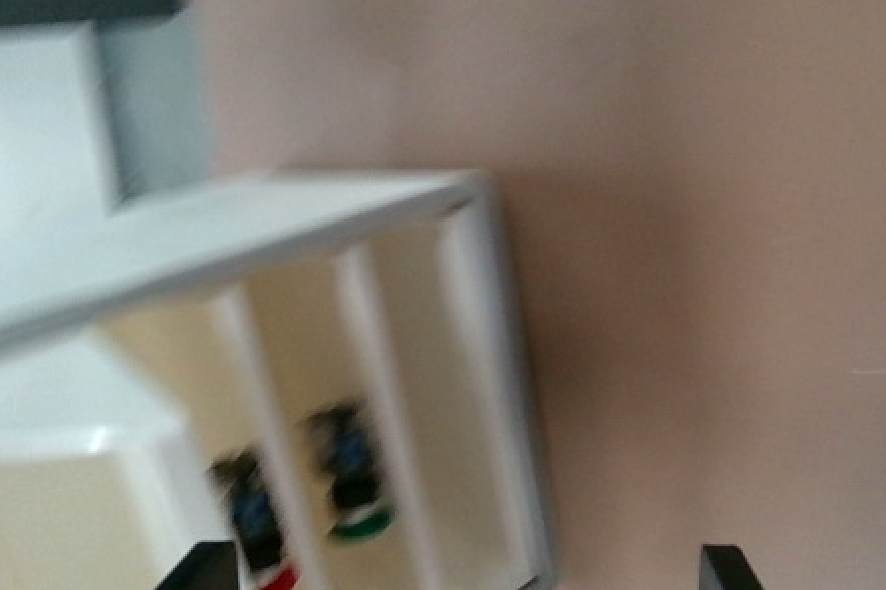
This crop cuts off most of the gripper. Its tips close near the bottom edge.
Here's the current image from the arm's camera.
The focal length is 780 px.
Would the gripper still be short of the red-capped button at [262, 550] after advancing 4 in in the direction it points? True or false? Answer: True
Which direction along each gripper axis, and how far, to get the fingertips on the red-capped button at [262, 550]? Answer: Left 4.9 in, then down 3.8 in, then forward 9.4 in
